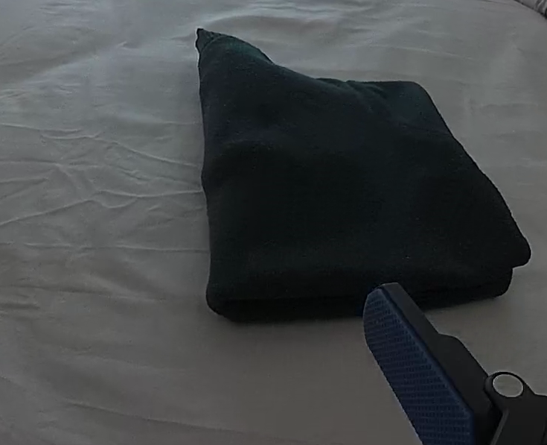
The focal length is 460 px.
- how much further back is the spot at (288, 74) compared to the spot at (342, 210)
(in millimetres)
= 107
- I want to know how far the spot at (220, 238) is from the spot at (345, 188). (in millimetres)
= 105
- What's the depth to the spot at (365, 223) (millimetres)?
= 331
